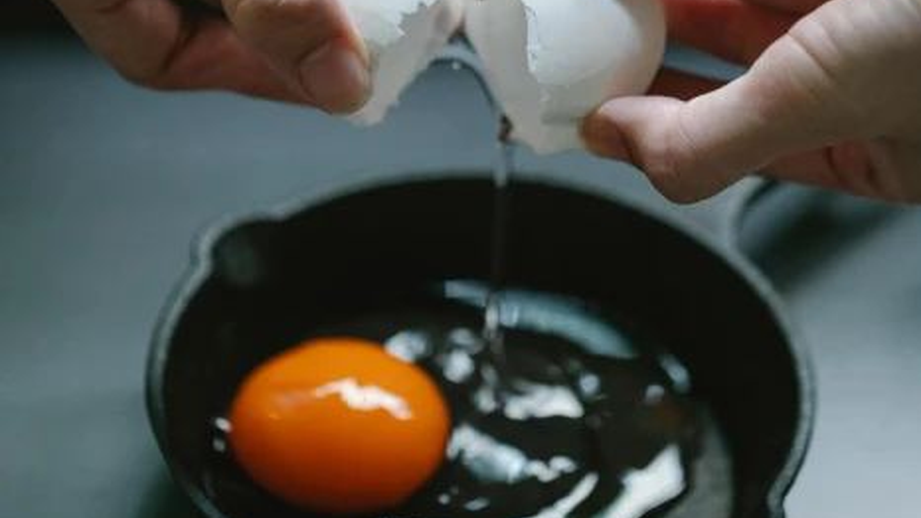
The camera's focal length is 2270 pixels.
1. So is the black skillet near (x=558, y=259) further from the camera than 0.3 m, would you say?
yes
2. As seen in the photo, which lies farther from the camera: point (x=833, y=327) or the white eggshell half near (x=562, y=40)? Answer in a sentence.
In terms of distance to the camera, between point (x=833, y=327) and the white eggshell half near (x=562, y=40) the larger belongs to point (x=833, y=327).
